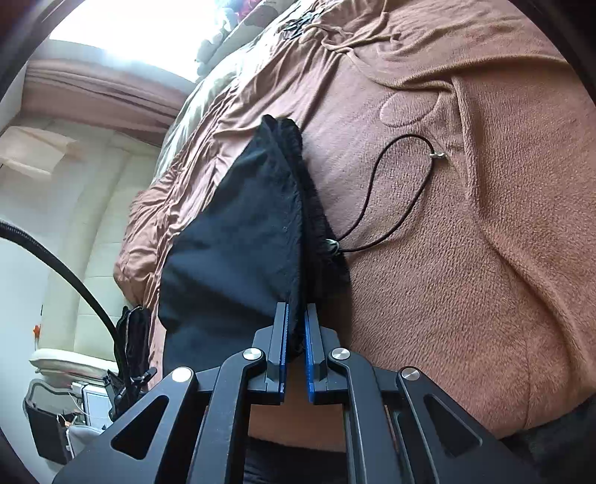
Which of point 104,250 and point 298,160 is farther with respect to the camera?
point 104,250

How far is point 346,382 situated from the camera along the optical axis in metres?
0.068

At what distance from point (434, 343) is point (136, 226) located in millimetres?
1231

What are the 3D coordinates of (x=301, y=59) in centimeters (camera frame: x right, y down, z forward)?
(1.0, -36.9, 34.7)

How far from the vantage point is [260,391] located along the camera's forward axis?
6.5 cm

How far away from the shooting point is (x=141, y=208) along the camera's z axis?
1.012m

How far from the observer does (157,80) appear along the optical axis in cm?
119.9

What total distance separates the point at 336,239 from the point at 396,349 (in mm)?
102

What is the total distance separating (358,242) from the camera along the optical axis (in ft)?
0.614

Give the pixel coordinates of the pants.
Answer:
[238,238]

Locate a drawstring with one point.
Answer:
(395,209)

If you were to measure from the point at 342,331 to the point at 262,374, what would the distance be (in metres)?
0.114

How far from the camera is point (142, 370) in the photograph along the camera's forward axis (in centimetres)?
63.6

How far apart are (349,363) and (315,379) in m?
0.013

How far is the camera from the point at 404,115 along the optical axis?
176 mm

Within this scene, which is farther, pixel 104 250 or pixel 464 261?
pixel 104 250

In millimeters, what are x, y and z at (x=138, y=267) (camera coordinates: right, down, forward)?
(-672, 72, 854)

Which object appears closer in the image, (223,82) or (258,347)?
(258,347)

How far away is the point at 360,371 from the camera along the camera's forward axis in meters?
0.068
